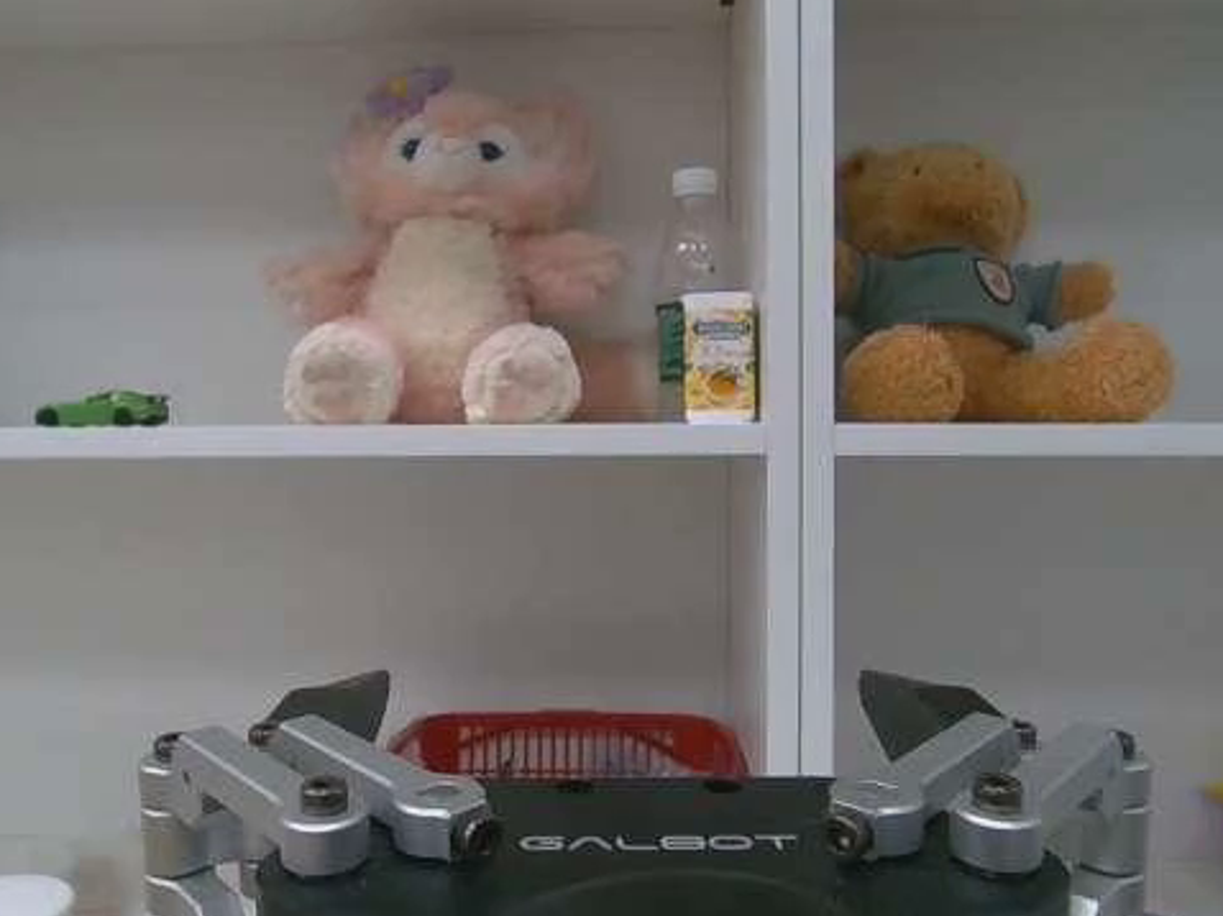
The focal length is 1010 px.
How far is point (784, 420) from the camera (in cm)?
57.6
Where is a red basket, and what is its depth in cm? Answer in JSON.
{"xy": [566, 743], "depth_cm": 81.2}
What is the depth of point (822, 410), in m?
0.574
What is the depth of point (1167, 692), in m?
0.804
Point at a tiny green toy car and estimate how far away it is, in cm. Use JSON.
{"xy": [101, 410], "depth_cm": 63.7}
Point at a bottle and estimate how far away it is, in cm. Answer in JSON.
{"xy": [694, 241], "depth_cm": 69.1}
